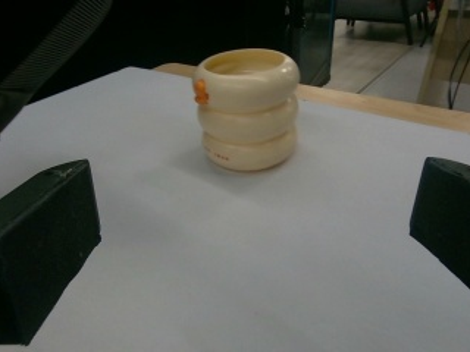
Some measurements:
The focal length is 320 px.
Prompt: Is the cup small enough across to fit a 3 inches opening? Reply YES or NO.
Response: NO.

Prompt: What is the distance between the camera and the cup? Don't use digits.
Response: Eleven inches.

